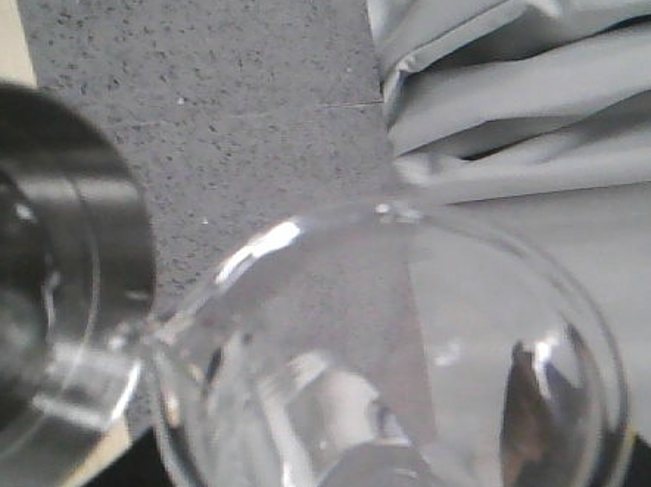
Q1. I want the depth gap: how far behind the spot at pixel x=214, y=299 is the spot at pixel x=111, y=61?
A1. 22.3 centimetres

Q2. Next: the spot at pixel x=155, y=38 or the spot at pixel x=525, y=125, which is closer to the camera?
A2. The spot at pixel x=155, y=38

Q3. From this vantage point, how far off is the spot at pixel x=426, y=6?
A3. 51.4 centimetres

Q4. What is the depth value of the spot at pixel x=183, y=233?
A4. 34.7 centimetres

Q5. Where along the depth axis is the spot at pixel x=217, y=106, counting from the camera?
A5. 37.5 centimetres

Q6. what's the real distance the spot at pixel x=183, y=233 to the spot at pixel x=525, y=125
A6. 27.4 centimetres

